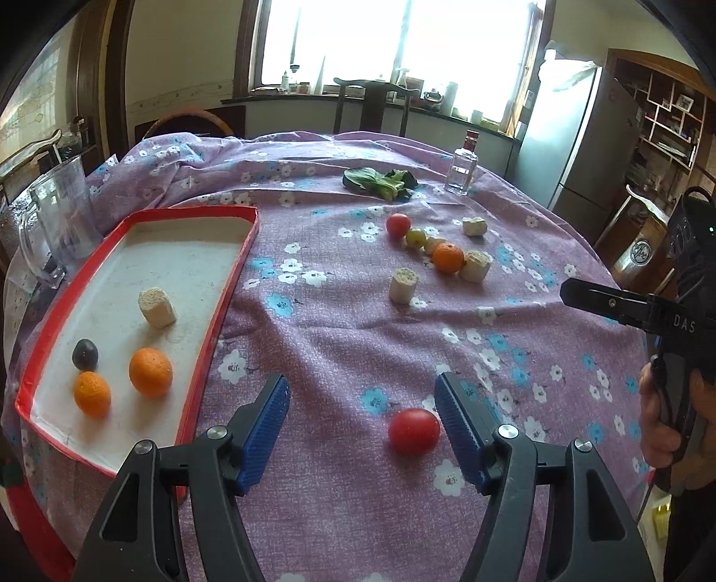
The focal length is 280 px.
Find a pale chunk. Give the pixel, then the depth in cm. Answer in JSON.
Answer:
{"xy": [156, 308], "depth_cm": 18.1}

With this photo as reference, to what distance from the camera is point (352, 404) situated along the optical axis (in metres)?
0.18

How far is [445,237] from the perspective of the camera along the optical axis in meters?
0.37

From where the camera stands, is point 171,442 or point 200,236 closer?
point 171,442

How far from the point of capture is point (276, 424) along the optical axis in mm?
96

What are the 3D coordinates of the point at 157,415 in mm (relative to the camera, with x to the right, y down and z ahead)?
(-147, 78, 147)

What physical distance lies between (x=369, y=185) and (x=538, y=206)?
0.44 metres

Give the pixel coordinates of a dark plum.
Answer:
[85, 353]

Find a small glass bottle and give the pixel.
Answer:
(463, 165)

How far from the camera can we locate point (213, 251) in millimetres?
274

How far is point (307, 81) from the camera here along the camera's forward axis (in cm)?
118.0

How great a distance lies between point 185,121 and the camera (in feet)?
3.64

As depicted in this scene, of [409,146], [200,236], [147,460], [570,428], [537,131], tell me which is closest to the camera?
[147,460]

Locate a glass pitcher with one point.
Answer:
[58,223]

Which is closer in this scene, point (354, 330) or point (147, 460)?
point (147, 460)

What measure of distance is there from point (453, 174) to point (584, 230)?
4.655 ft

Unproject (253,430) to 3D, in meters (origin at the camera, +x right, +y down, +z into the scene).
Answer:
(-0.034, 0.039, 0.076)

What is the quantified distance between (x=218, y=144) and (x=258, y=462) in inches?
24.03

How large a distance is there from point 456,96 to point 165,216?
1.79 metres

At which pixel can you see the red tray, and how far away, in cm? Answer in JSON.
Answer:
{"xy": [215, 313], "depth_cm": 18.5}

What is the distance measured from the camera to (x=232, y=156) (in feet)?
1.72

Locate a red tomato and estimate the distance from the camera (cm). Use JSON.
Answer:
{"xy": [413, 430], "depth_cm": 15.6}

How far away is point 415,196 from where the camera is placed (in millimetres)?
437
